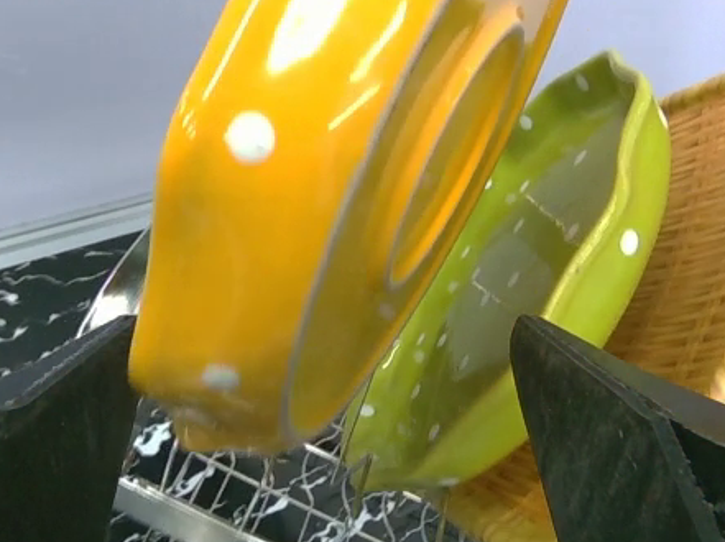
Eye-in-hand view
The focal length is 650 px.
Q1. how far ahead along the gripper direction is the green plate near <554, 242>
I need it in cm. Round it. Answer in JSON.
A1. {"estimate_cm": 7}

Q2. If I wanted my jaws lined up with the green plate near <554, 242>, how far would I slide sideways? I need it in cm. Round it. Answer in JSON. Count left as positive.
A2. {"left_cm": -8}

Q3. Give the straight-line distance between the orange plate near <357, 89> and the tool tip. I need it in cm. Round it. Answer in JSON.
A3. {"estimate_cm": 7}

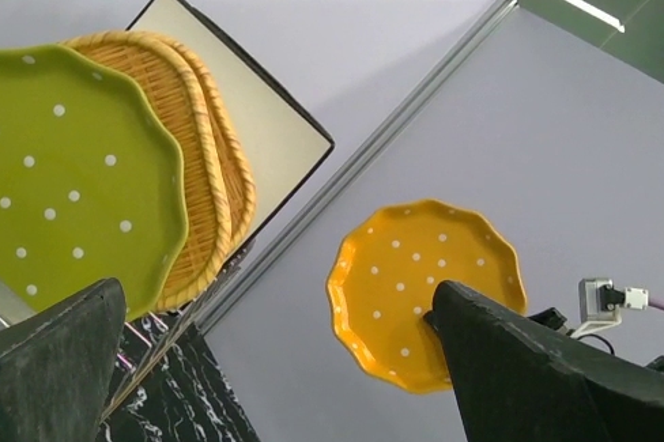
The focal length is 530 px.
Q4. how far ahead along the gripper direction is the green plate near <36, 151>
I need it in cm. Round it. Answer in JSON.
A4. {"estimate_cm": 18}

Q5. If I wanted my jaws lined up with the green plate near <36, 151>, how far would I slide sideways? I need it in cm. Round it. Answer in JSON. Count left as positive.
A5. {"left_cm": 16}

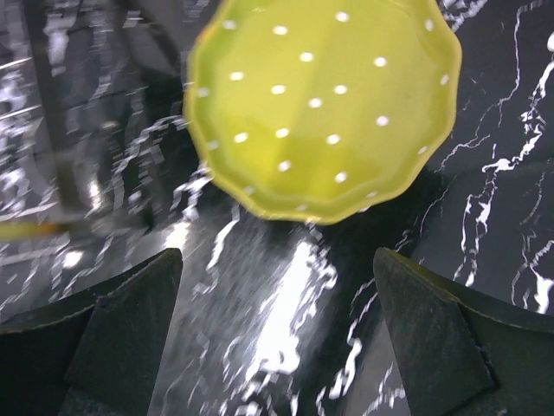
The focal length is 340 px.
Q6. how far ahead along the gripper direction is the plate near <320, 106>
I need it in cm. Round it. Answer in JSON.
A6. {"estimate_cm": 14}

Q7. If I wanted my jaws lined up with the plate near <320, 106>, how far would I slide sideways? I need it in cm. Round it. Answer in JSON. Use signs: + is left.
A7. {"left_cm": -3}

